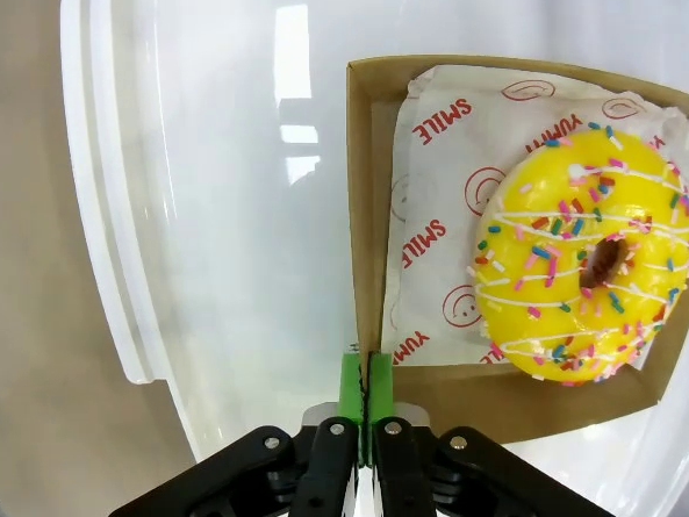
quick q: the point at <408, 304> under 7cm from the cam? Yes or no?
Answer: no
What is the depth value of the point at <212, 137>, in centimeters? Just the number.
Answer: 13.3
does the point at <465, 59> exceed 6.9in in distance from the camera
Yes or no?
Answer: no
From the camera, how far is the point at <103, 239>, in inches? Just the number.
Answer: 4.7
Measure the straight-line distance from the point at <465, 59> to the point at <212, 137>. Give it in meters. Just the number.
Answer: 0.084
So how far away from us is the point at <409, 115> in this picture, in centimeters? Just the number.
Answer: 13.2
